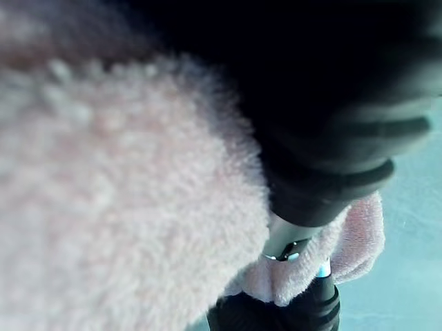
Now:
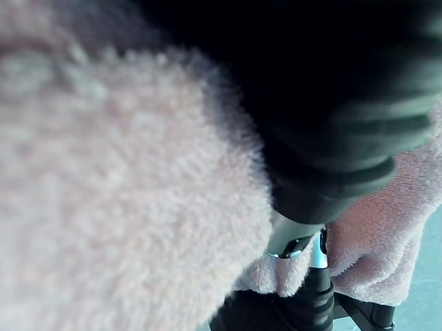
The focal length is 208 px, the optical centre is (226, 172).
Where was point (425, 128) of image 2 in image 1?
on the gripper
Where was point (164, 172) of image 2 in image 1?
moved
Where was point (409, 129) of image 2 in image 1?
on the gripper
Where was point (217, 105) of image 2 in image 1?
moved
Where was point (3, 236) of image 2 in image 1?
out of view
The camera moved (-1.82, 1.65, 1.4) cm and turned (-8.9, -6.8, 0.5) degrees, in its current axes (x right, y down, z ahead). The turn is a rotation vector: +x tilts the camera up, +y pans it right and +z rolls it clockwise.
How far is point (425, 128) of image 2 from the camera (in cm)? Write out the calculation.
Match in image 1: it moves with the camera, so can't triangulate
Estimated depth ≈ 6.7 cm
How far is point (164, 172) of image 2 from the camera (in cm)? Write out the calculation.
Match in image 1: it moved, so can't triangulate
Estimated depth ≈ 5.9 cm
